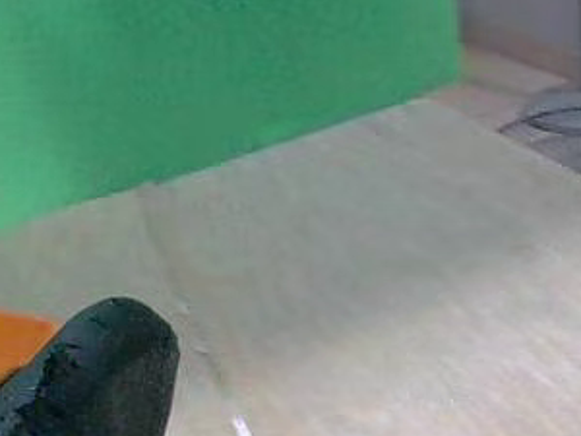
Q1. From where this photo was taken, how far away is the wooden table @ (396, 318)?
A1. Close to 36.5 centimetres.

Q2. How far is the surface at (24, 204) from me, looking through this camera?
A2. Close to 52.7 centimetres.

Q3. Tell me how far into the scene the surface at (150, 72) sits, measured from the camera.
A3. It's about 52.1 centimetres away.

